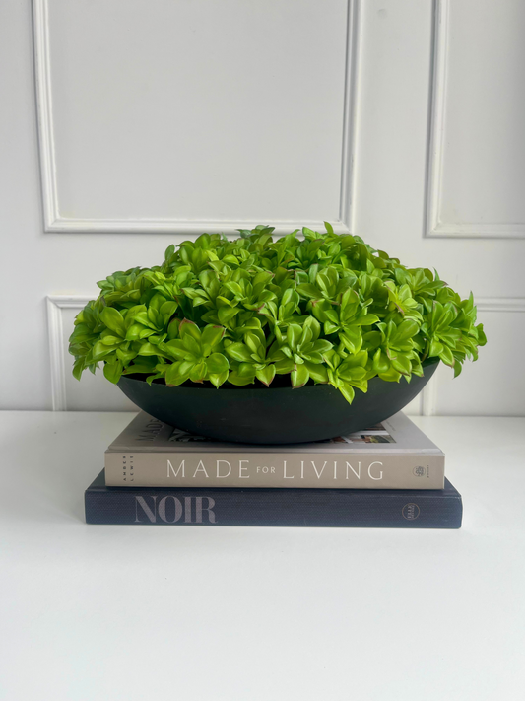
The real-world length of the navy blue hardcover book located at (274, 506) comes to approximately 304 millimeters.
At its longest, the green plant arrangement measures roughly 308 millimeters.
The longest measurement of the stack of book located at (274, 480) is around 292 millimeters.
